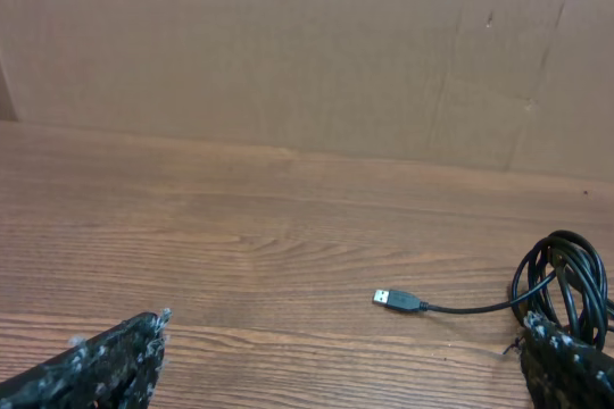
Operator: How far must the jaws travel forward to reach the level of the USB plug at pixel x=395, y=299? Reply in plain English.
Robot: In the pointing direction, the distance still to close between the jaws and the USB plug at pixel x=395, y=299 is 0.189 meters.
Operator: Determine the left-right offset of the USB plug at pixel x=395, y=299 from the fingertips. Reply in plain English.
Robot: The left-right offset of the USB plug at pixel x=395, y=299 with respect to the end effector is 0.043 meters right.
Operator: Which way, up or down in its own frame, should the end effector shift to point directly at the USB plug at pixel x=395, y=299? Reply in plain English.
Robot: For pointing at the USB plug at pixel x=395, y=299, the required vertical shift in the gripper's own frame is down.
